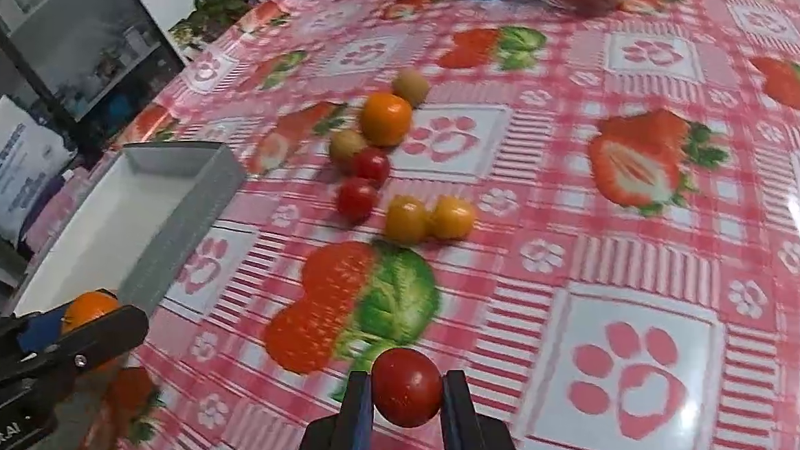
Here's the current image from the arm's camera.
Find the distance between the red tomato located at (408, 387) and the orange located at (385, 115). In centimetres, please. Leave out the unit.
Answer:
18.4
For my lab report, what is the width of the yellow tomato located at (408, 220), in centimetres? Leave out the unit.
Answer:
2.1
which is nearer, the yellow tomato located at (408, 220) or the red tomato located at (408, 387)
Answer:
red tomato
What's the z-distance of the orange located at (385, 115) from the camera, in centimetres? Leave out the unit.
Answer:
24.0
